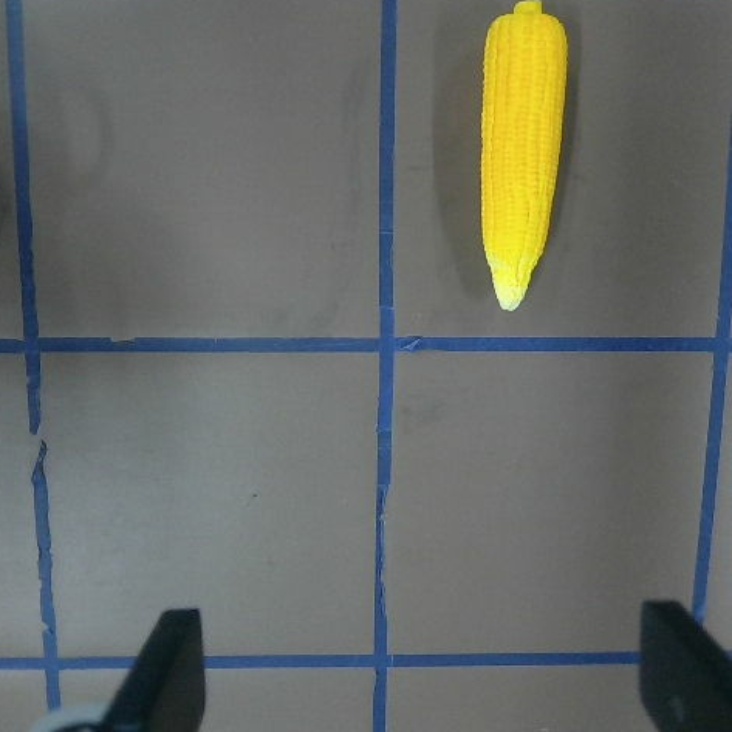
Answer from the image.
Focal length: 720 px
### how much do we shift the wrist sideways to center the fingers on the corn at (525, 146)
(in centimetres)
8.5 centimetres right

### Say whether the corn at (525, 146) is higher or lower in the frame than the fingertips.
higher

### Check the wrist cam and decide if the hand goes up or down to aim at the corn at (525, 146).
up

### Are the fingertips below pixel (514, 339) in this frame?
yes

